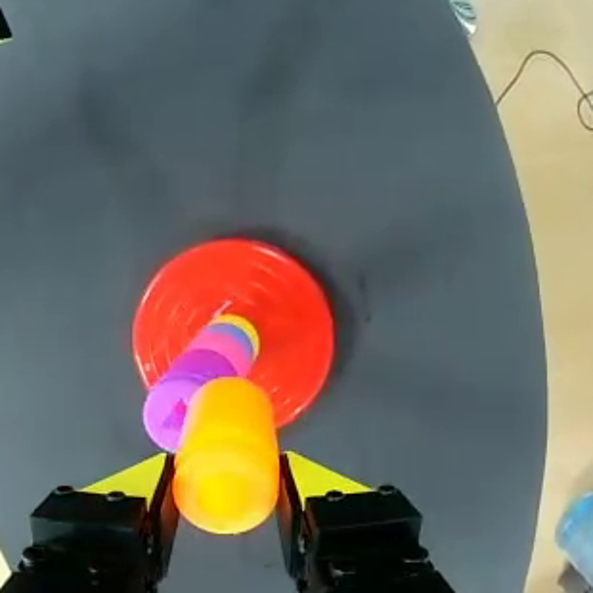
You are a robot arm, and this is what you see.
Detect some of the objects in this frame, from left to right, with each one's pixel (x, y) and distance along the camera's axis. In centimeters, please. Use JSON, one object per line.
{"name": "purple cup", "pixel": [165, 408], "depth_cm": 14.5}
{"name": "red plate", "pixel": [289, 310], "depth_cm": 32.1}

